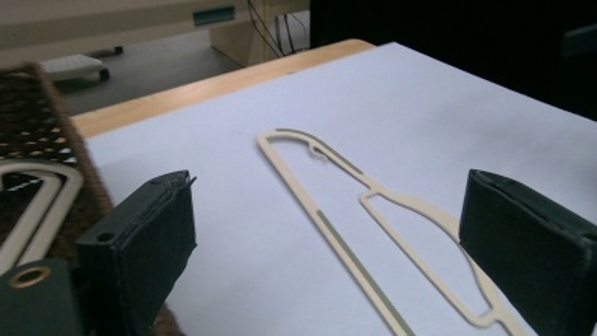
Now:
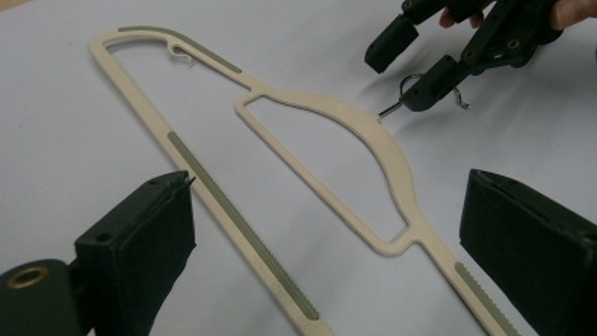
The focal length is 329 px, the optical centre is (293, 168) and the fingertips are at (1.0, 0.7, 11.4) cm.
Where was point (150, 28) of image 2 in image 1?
[297, 131]
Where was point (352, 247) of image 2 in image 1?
[451, 315]
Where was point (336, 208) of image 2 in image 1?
[438, 285]
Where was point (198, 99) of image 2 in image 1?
[333, 189]
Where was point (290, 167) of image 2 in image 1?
[402, 250]
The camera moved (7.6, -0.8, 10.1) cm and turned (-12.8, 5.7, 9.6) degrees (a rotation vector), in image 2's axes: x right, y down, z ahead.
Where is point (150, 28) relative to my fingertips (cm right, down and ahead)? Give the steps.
Same point in image 1: (297, 131)
Lens distortion: small
Corrected for the turn = (297, 131) rotated by (12.8, -5.7, -9.6) degrees = (251, 56)
Disparity in x = 251 - 150 = 101 px
Pixels from centre = 251 - 293 = -42 px
Depth = (focal length * move right - pixels from centre * move ahead) / disparity = (329 * 7.6 - (-42) * 10.1) / 101 = (2500.4 - (-424.2)) / 101 = 2924.6 / 101 = 29.0 cm
Right of the camera ≈ -12.7 cm
Down from the camera ≈ -12.4 cm
From the fingertips = (right, down, depth) - fingertips = (-12.7, -12.4, 29.0) - (1.0, 0.7, 11.4) = (-13.7, -13.1, 17.6) cm
Between the fingers? no
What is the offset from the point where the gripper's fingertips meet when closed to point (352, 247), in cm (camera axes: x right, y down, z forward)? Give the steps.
Same point in image 1: (451, 315)
Lens distortion: small
Corrected for the turn = (451, 315) rotated by (12.8, -5.7, -9.6) degrees = (418, 207)
Disparity in x = 418 - 352 = 66 px
Pixels from centre = 418 - 293 = 125 px
Depth = (focal length * move right - pixels from centre * move ahead) / disparity = (329 * 7.6 - 125 * 10.1) / 66 = (2500.4 - 1262.5) / 66 = 1237.9 / 66 = 18.8 cm
Right of the camera = (x - centre x) * depth / focal length = (352 - 293) * 18.8 / 329 = 3.4 cm
Down from the camera = (y - centre y) * depth / focal length = (247 - 168) * 18.8 / 329 = 4.5 cm
From the fingertips = (right, down, depth) - fingertips = (3.4, 4.5, 18.8) - (1.0, 0.7, 11.4) = (2.4, 3.8, 7.4) cm
Between the fingers? no
